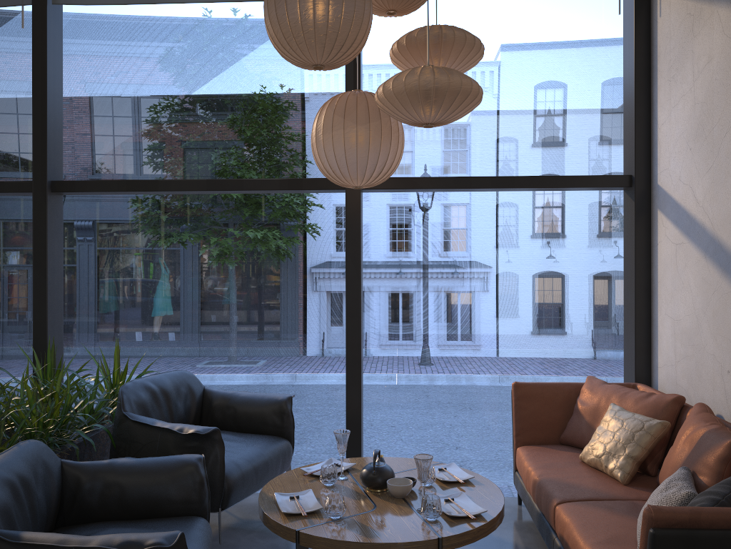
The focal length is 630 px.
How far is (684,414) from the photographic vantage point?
319cm

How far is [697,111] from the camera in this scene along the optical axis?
3345 millimetres

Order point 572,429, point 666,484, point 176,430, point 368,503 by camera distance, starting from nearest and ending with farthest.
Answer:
point 666,484
point 368,503
point 176,430
point 572,429

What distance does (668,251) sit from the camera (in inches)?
146

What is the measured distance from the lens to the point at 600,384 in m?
3.70

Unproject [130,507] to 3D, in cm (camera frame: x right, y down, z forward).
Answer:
(-101, 100, 272)

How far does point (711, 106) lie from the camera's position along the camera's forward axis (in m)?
3.19

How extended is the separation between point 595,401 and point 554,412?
303 millimetres

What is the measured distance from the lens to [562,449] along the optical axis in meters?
3.64

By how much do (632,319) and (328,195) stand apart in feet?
6.96

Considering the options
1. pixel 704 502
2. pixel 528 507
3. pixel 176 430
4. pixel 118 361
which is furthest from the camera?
pixel 118 361

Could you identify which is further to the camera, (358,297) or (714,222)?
(358,297)

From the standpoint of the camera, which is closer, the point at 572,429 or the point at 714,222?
the point at 714,222

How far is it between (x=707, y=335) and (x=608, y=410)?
0.63 m

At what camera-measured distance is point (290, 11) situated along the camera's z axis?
99.4 inches

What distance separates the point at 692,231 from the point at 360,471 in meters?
2.17

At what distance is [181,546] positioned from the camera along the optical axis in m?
2.06

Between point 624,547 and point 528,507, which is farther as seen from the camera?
point 528,507

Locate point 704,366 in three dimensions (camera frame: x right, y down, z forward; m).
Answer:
(1.75, 0.47, 3.27)

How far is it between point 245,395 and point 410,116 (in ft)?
7.03

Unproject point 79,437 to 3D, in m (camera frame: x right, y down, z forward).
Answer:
(-1.51, 0.86, 3.35)

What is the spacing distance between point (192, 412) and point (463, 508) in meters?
1.96

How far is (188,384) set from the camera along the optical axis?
394 centimetres
